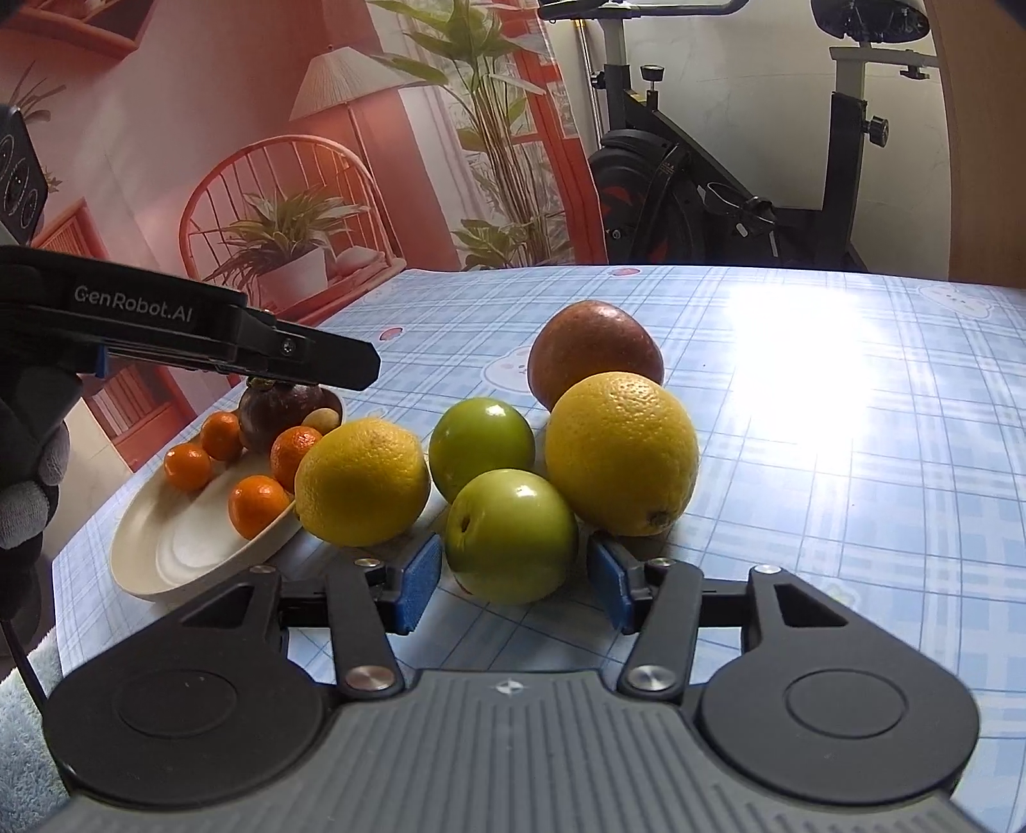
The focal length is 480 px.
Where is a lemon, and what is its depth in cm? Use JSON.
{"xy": [621, 443], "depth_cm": 15.3}
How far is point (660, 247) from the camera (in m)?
1.144
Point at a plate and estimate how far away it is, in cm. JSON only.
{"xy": [176, 544], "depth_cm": 26.4}
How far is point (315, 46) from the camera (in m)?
0.679
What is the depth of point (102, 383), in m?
0.715
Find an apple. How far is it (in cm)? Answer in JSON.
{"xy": [511, 530], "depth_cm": 12.7}
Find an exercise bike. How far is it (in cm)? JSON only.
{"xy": [671, 204], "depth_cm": 102.1}
